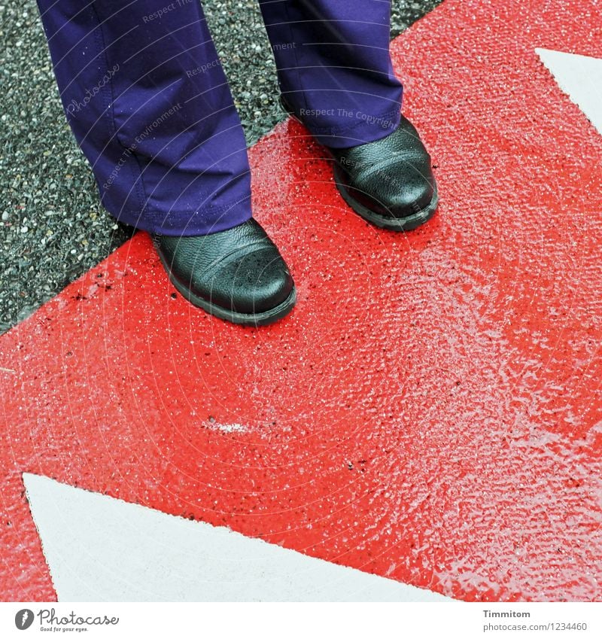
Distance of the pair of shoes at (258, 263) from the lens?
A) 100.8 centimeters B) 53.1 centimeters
A

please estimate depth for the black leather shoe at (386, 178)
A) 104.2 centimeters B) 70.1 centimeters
A

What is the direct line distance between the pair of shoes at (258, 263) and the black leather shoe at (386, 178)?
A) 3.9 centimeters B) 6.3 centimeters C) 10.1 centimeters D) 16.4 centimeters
D

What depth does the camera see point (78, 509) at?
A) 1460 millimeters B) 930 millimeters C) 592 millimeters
B

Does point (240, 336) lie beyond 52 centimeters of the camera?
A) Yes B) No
A

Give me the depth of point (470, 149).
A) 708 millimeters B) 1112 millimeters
B

